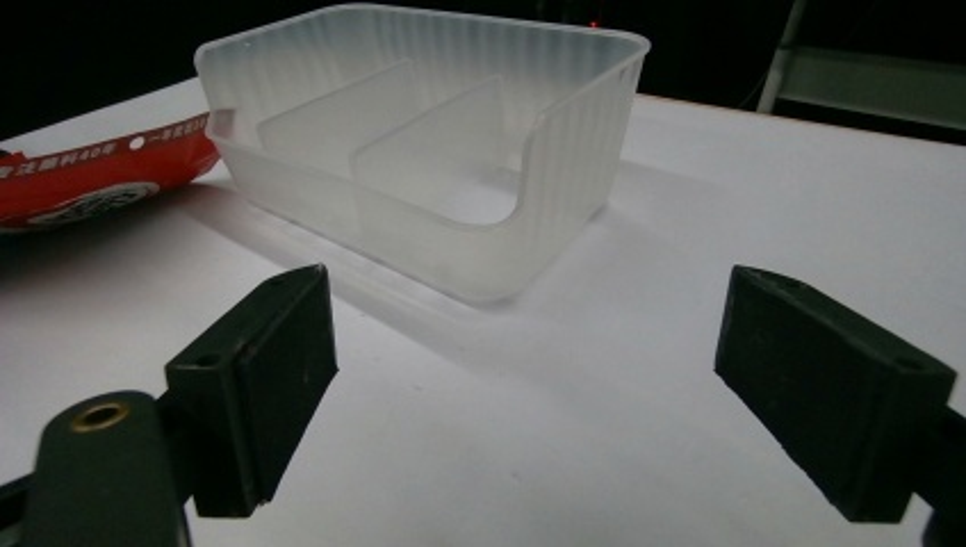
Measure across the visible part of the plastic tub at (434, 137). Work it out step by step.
True span: about 24.3 cm
Edges: (207, 128), (612, 175)
Apparent span = sqrt((612 - 207)^2 + (175 - 128)^2) = 408 px
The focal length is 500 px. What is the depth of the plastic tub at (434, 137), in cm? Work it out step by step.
Depth = focal length * true span / apparent span = 500 * 24.3 / 408 = 29.8 cm
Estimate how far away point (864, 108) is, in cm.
138.8
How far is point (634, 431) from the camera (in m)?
0.190
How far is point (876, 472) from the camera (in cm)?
6.7
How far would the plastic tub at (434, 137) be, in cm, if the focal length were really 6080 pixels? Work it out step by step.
Depth = focal length * true span / apparent span = 6080 * 24.3 / 408 = 362.1 cm
